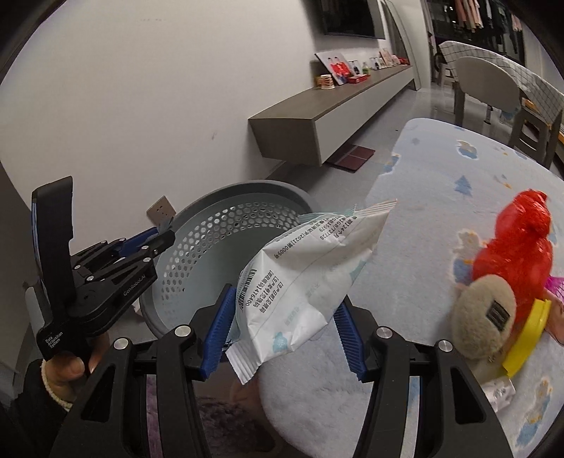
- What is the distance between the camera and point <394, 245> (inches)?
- 8.7 inches
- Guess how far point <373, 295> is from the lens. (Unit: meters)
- 0.193 meters
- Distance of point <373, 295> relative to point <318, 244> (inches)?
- 5.1 inches
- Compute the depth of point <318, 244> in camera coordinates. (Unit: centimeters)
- 9.9 centimeters
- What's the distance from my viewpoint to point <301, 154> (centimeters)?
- 81.7 centimeters
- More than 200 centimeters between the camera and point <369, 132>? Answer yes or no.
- no
